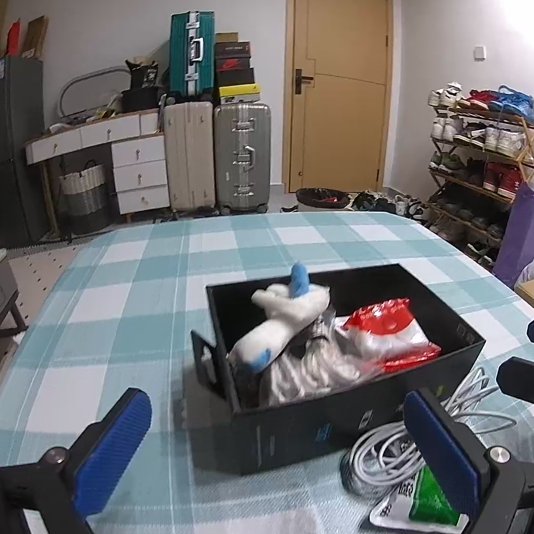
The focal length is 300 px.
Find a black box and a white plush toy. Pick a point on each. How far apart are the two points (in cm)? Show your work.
Black box: pixel (314, 427), depth ≈ 15.7 cm
White plush toy: pixel (292, 307), depth ≈ 19.7 cm
Offset across the image ≈ 6.7 cm
Depth offset = 19.7 - 15.7 = 4.0 cm
Total distance = sqrt(offset across the image^2 + depth offset^2) = sqrt(6.7^2 + 4.0^2) = 7.8 cm
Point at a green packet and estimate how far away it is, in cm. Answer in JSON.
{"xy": [417, 504], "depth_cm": 13.7}
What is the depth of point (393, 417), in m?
0.185
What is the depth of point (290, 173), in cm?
230.6
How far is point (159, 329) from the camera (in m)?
0.290
